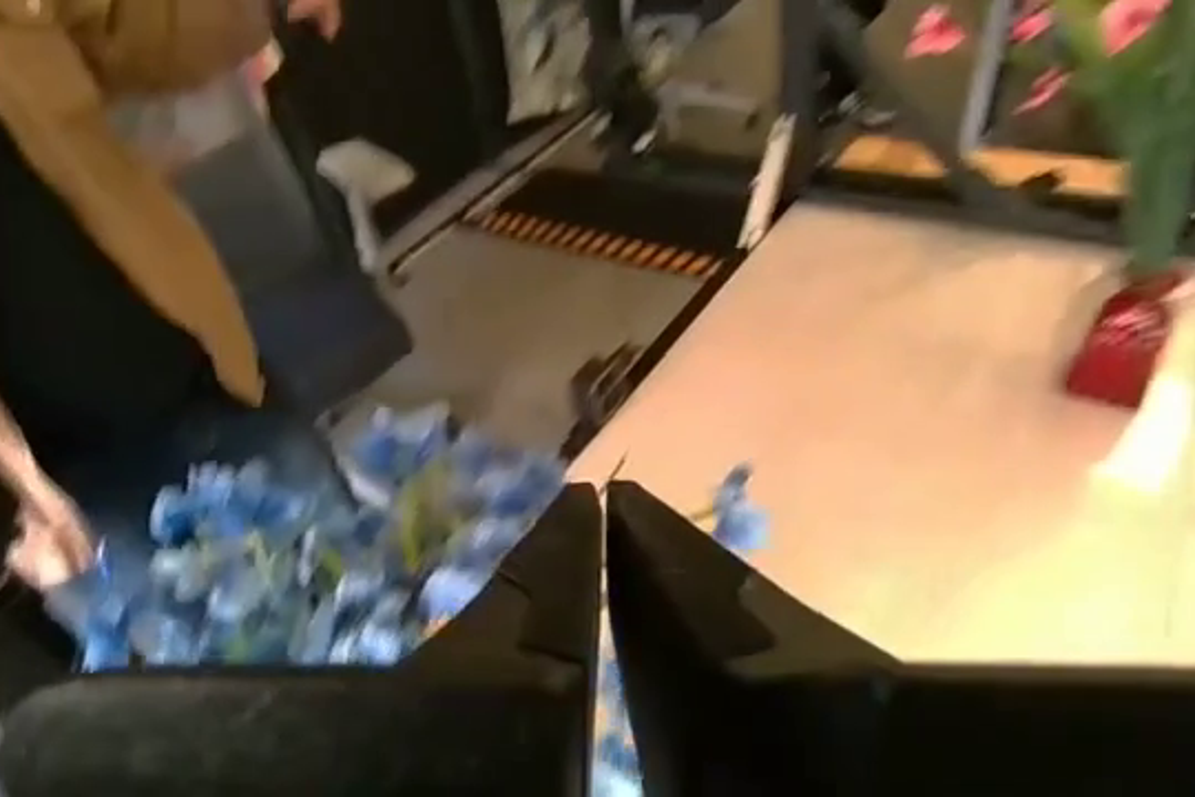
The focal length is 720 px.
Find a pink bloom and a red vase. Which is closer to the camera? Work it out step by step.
Pink bloom: pixel (1118, 34), depth ≈ 44.4 cm
Red vase: pixel (1127, 335), depth ≈ 54.5 cm
Comparison: 44.4 < 54.5
Closer to the camera: pink bloom
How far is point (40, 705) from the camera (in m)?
0.035
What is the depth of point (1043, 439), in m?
0.561
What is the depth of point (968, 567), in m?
0.497
